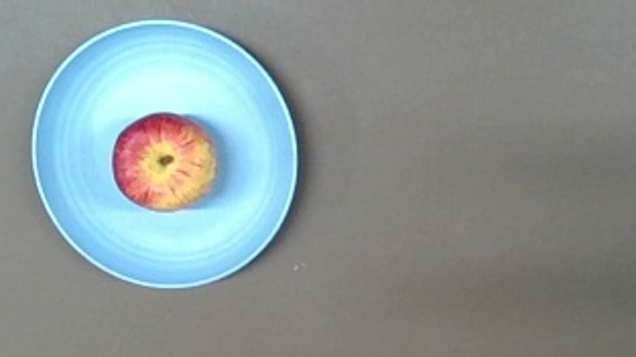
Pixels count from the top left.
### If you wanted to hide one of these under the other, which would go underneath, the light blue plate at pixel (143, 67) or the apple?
the apple

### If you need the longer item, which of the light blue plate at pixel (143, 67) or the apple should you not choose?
the apple

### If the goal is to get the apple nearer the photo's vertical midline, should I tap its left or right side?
left

